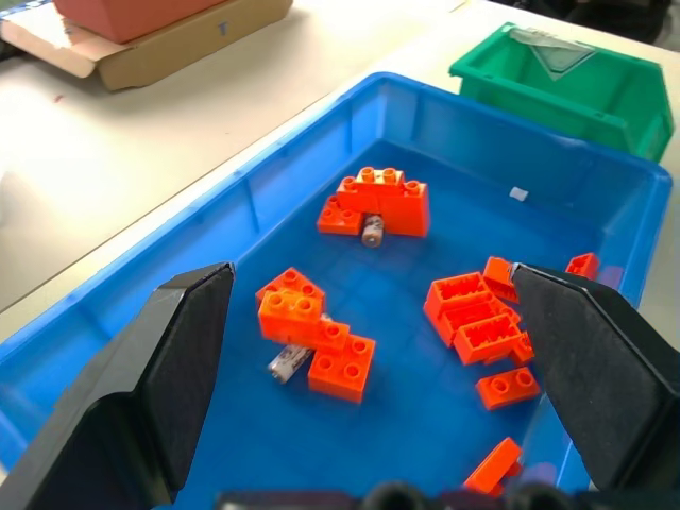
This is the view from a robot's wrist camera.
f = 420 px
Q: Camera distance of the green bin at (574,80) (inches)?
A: 14.5
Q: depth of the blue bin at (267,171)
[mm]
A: 264
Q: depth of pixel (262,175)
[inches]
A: 10.3
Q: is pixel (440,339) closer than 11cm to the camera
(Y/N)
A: N.
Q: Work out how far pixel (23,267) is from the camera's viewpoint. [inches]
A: 10.7
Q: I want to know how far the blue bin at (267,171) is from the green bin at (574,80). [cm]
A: 29.6
